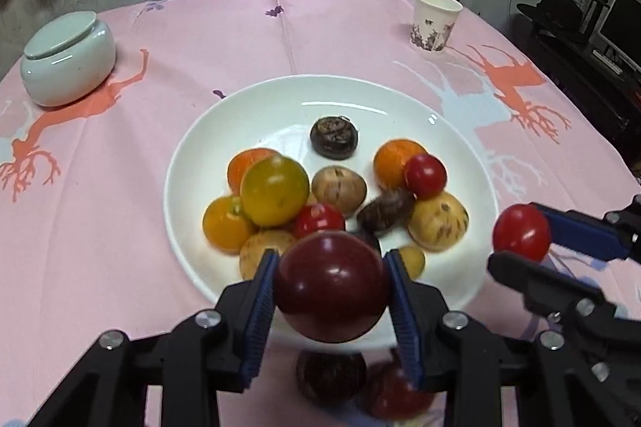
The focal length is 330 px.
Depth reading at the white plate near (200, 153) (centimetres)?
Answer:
25.4 centimeters
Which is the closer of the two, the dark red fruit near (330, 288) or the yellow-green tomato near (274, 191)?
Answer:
The dark red fruit
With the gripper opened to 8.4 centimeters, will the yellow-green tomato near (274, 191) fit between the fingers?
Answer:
Yes
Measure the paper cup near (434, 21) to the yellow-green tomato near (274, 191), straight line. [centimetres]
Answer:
36.2 centimeters
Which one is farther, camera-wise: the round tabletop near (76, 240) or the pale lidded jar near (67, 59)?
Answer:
The pale lidded jar
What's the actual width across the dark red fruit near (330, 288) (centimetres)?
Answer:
3.7 centimeters
